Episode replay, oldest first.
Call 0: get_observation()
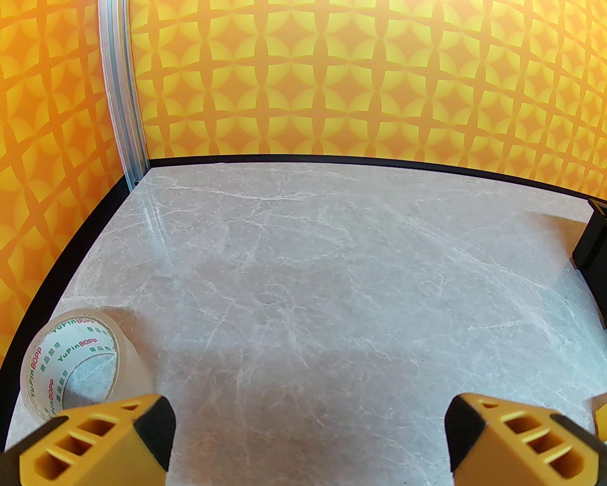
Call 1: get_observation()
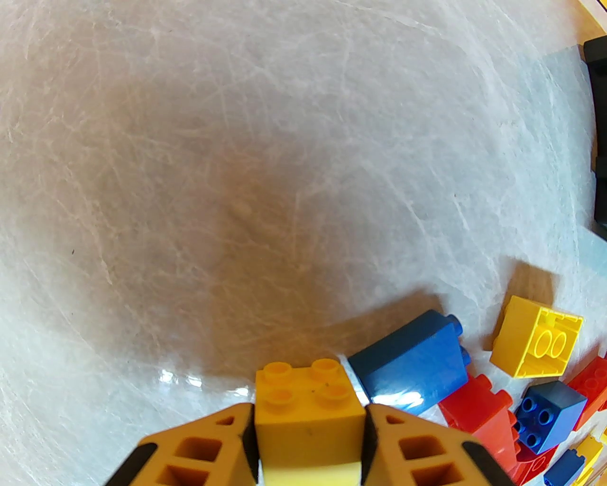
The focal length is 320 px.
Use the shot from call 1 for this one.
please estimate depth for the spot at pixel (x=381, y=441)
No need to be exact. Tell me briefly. Around 67 mm.
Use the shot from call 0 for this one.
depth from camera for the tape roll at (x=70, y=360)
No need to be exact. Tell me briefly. I'd estimate 174 mm.
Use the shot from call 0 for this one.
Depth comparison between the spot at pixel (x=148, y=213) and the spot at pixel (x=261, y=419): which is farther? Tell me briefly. The spot at pixel (x=148, y=213) sits farther back.
